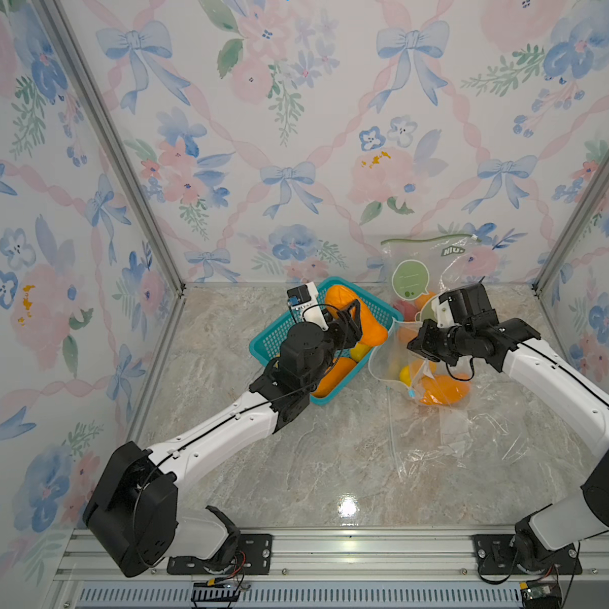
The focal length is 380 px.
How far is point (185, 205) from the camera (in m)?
1.04
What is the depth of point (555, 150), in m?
0.93
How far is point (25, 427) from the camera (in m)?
0.65
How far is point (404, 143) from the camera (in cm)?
92.1
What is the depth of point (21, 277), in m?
0.64
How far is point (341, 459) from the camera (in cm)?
88.3
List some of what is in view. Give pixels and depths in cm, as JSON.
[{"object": "clear zip-top bag green print", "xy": [416, 267], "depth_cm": 97.5}]
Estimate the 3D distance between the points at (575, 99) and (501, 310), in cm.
56.6
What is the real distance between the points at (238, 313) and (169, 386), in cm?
29.1
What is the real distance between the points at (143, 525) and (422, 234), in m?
0.97
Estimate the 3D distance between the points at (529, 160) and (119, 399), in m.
1.19
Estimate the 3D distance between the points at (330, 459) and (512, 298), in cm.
76.7
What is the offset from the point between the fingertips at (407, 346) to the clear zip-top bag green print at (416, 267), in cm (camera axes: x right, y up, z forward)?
4.9, 19.5, 13.5
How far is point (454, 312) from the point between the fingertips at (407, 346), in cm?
18.5
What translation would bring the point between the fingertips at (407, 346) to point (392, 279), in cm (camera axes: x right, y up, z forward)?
-1.5, 16.4, 13.0
